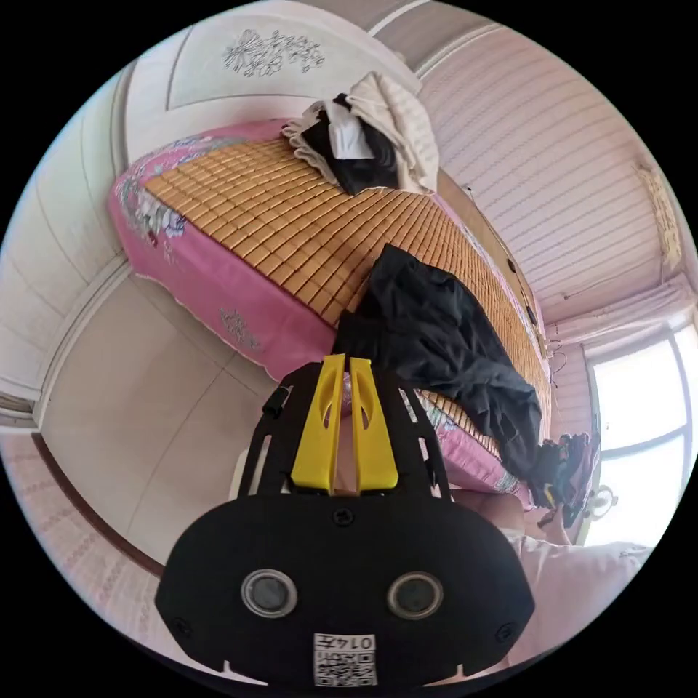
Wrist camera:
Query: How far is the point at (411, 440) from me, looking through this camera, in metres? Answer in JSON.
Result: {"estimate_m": 0.073}
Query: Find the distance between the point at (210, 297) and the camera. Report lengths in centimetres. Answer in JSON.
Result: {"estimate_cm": 29.8}
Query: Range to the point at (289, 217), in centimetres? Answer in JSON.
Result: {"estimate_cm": 29.1}
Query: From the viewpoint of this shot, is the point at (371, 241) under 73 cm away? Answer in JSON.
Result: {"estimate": true}
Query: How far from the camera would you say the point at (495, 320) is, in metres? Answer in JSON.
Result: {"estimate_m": 0.638}
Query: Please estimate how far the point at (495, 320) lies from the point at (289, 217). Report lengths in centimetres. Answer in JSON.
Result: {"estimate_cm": 73.2}
